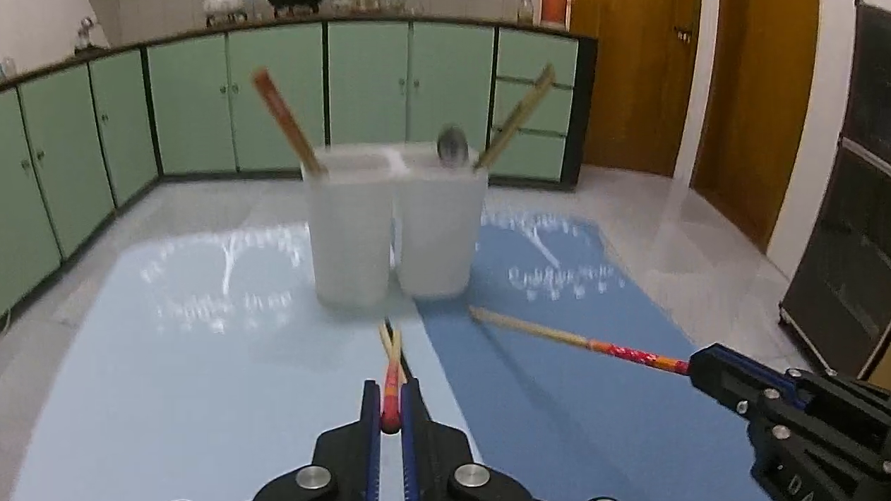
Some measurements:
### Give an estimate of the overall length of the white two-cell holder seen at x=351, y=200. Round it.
~14 cm

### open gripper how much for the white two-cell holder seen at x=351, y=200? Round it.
~7 cm

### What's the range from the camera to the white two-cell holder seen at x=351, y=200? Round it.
~32 cm

